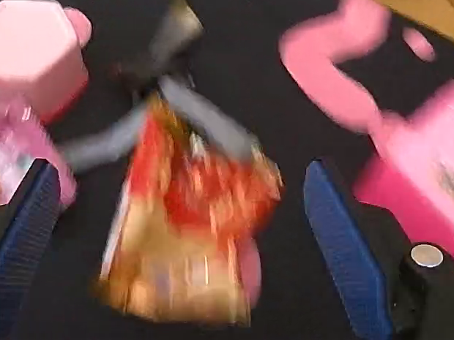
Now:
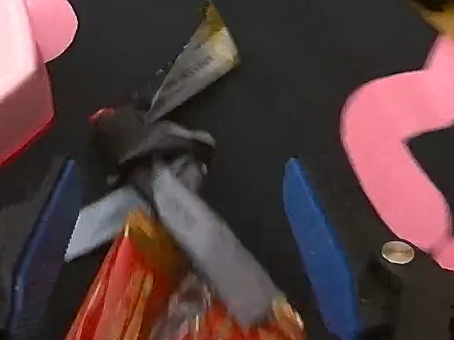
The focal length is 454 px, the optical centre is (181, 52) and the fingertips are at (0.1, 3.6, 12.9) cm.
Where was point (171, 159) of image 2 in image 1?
[172, 73]
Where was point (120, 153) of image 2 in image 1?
[137, 84]
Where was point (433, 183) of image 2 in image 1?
[358, 83]
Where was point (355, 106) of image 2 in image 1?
[287, 41]
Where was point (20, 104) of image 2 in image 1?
[69, 66]
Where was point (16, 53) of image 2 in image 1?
[63, 32]
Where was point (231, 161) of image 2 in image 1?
[209, 87]
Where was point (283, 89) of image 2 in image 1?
[236, 41]
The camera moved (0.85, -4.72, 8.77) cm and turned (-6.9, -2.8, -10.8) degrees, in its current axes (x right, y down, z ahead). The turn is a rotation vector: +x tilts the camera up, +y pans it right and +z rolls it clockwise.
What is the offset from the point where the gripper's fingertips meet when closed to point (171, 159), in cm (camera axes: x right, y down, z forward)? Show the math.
Match in image 1: (172, 73)
Lens distortion: small
Without the rotation = (172, 73) rotated by (6.9, 2.8, 10.8) degrees = (195, 19)
Disparity in y = 19 - 159 = -140 px
Pixels from centre = 19 - 52 = -33 px
Depth = (focal length * move down - pixels from centre * move ahead) / disparity = (454 * (-4.72) - (-33) * 8.77) / (-140) = (-2142.88 - (-289.41)) / (-140) = -1853.47 / (-140) = 13.2 cm
Right of the camera = (x - centre x) * depth / focal length = (171 - 181) * 13.2 / 454 = -0.3 cm
Down from the camera = (y - centre y) * depth / focal length = (159 - 52) * 13.2 / 454 = 3.1 cm
Offset = (right, down, depth) - fingertips = (-0.3, 3.1, 13.2) - (0.1, 3.6, 12.9) = (-0.4, -0.5, 0.3) cm
Between the fingers? yes
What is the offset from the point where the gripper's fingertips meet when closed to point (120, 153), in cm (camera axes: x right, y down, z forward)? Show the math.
Match in image 1: (137, 84)
Lens distortion: small
Without the rotation = (137, 84) rotated by (6.9, 2.8, 10.8) degrees = (159, 23)
Disparity in y = 23 - 153 = -130 px
Pixels from centre = 23 - 52 = -29 px
Depth = (focal length * move down - pixels from centre * move ahead) / disparity = (454 * (-4.72) - (-29) * 8.77) / (-130) = (-2142.88 - (-254.33)) / (-130) = -1888.55 / (-130) = 14.5 cm
Right of the camera = (x - centre x) * depth / focal length = (120 - 181) * 14.5 / 454 = -1.9 cm
Down from the camera = (y - centre y) * depth / focal length = (153 - 52) * 14.5 / 454 = 3.2 cm
Offset = (right, down, depth) - fingertips = (-1.9, 3.2, 14.5) - (0.1, 3.6, 12.9) = (-2.0, -0.4, 1.6) cm
Between the fingers? no
